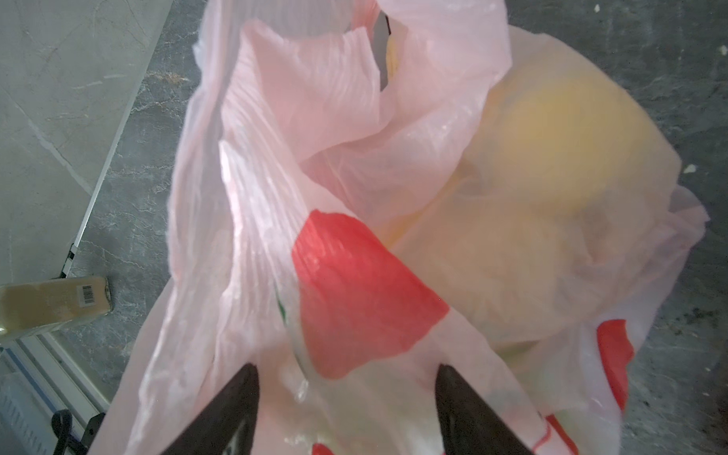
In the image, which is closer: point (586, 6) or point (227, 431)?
point (227, 431)

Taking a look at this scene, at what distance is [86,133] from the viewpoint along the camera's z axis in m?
0.34

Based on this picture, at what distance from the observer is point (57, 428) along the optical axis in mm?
270

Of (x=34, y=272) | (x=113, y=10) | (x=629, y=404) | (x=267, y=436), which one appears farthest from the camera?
(x=34, y=272)

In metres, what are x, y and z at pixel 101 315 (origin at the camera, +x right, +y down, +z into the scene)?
(-0.300, 0.093, 0.287)

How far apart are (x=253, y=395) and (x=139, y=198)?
1.027 ft

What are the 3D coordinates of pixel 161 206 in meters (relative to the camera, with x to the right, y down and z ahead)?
(-0.223, -0.022, 0.281)

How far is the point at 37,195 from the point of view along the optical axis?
323 millimetres

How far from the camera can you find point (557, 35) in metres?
0.19

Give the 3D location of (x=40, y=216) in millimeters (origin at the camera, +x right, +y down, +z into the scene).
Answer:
(-439, -15, 335)

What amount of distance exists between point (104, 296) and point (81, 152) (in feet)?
0.67

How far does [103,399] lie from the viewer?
0.936ft

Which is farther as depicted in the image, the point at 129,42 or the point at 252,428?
the point at 129,42

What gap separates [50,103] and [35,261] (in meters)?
0.21

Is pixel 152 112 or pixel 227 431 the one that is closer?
pixel 227 431

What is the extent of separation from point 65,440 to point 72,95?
0.37 meters

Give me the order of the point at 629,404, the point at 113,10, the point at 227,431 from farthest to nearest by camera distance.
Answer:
the point at 113,10
the point at 629,404
the point at 227,431

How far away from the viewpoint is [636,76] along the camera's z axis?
18.3 centimetres

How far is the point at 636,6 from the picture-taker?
0.606ft

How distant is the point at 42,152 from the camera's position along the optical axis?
31.0 cm

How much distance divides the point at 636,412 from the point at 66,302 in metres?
0.48

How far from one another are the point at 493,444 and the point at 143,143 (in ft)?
1.28

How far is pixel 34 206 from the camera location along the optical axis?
0.33 meters
